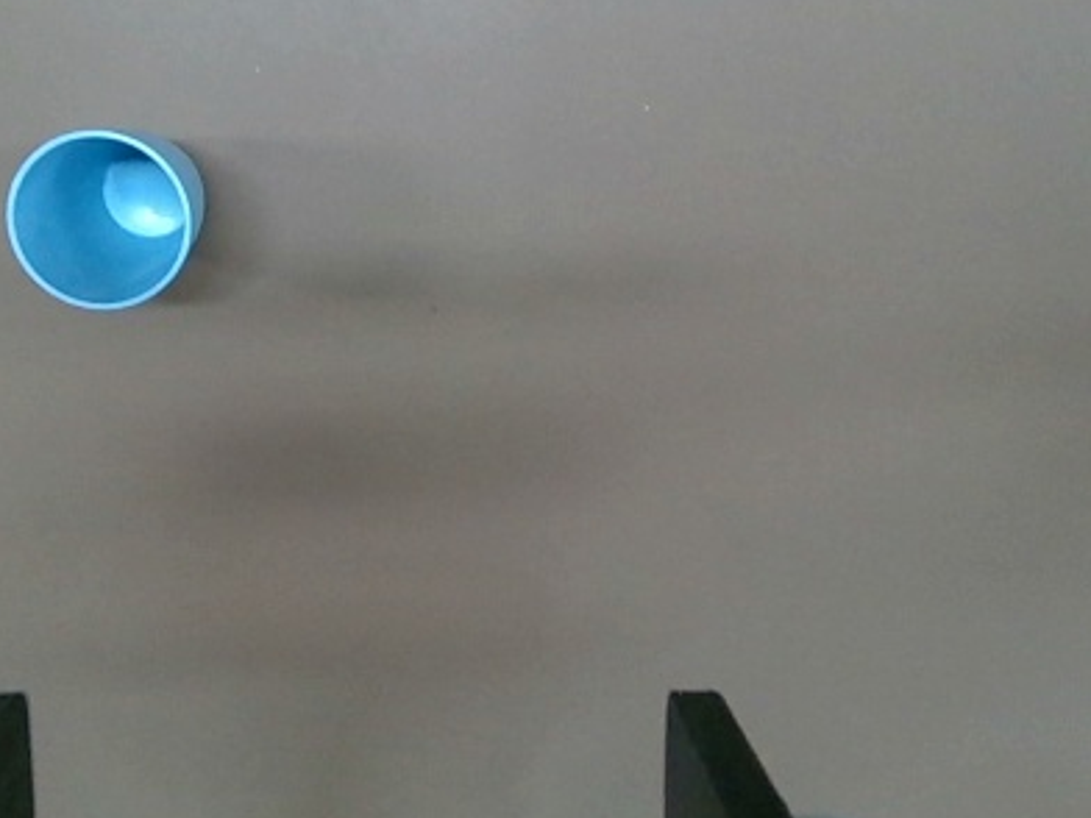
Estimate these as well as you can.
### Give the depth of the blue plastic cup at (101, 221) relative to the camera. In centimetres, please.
55.6

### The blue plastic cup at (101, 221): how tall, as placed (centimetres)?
7.0

